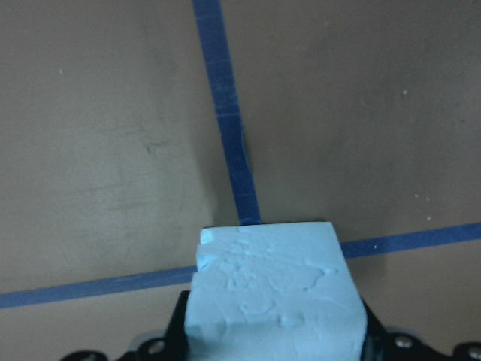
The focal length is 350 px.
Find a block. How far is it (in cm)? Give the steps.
Position in the image: (274, 296)
Edges: (191, 291), (357, 291)
Size in pixels = 357 − 191 = 166 px
Physical size ≈ 5.7 cm
Depth = focal length × physical size ÷ size in pixels = 350 × 5.7 ÷ 166 = 12.0 cm
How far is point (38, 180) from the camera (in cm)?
15.6
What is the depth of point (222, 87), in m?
0.140
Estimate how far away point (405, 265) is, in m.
0.176
